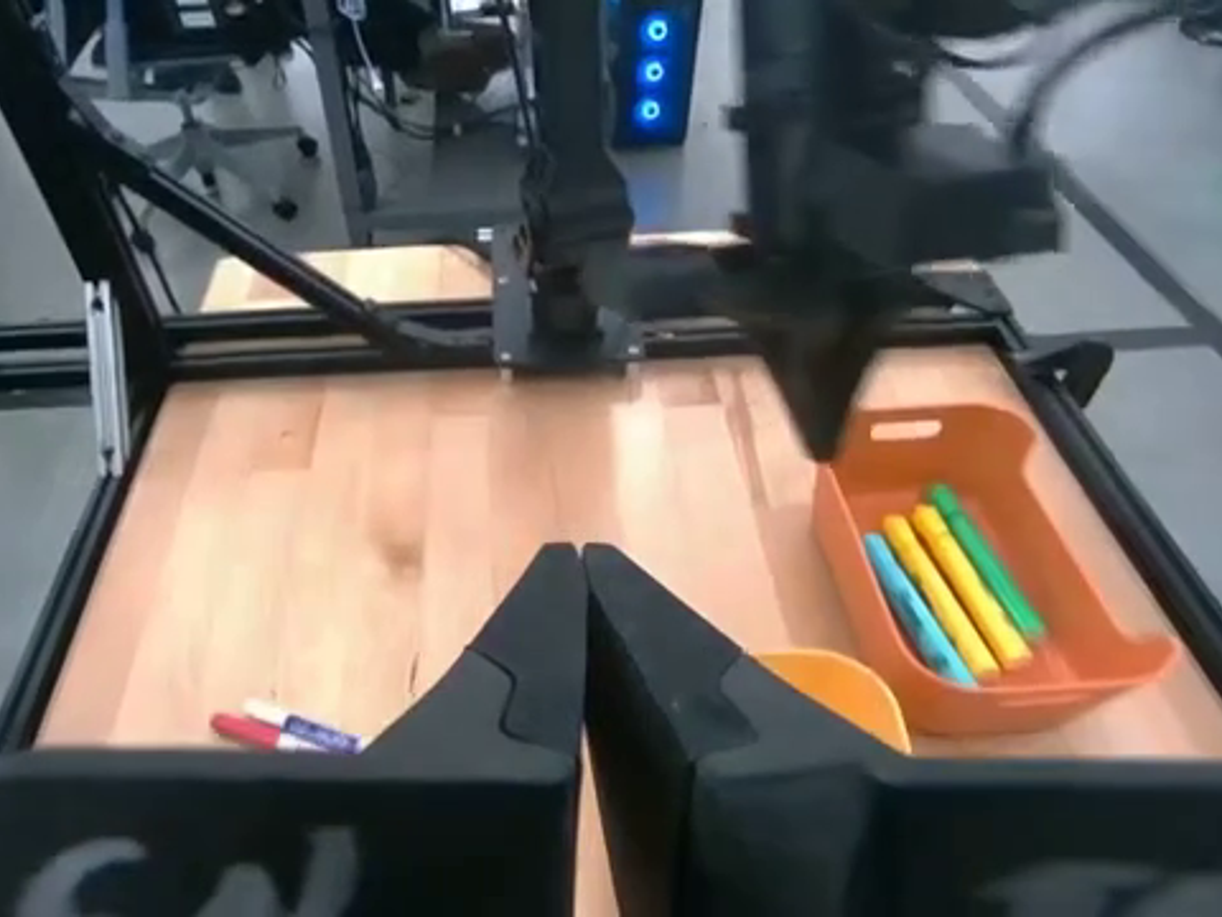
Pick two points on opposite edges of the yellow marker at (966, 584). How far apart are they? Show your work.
Real span ≈ 11.3 cm
Endpoints: (917, 510), (1020, 665)
Span in pixels = √((1020 - 917)² + (665 - 510)²) = 186 px
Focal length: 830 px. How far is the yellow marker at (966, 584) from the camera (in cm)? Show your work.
Depth = focal length · real span / span in pixels = 830 · 11.3 / 186 = 50.4 cm
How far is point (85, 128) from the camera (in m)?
0.55
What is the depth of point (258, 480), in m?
0.64
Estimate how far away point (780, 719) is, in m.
0.06
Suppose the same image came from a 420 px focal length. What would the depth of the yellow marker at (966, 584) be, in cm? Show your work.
Depth = focal length · real span / span in pixels = 420 · 11.3 / 186 = 25.5 cm
